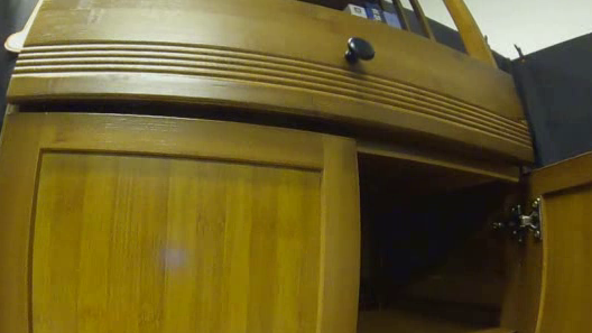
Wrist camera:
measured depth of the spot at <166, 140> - 226 millimeters.
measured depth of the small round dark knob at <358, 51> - 289 millimeters.
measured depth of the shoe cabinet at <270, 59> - 273 millimeters.
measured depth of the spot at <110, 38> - 230 millimeters.
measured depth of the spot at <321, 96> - 277 millimeters.
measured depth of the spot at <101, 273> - 185 millimeters.
